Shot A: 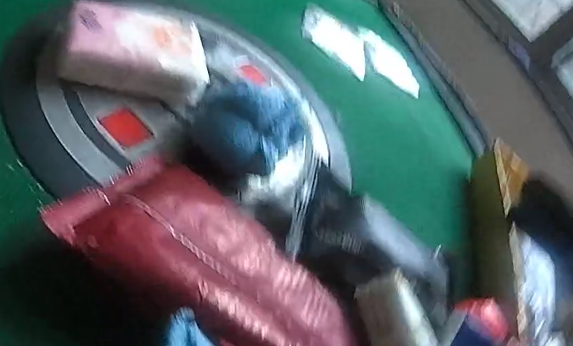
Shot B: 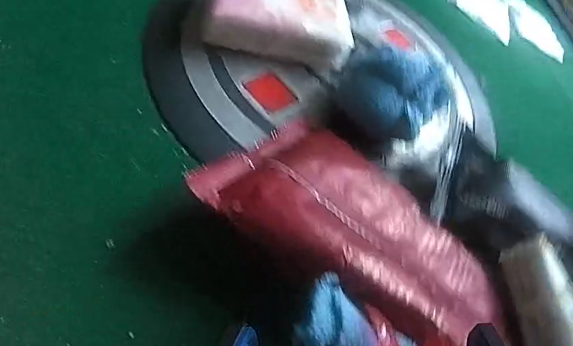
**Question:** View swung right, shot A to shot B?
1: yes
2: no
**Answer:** 2

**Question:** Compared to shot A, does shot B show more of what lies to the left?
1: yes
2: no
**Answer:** 1

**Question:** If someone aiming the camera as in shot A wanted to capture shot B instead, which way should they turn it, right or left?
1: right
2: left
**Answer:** 2

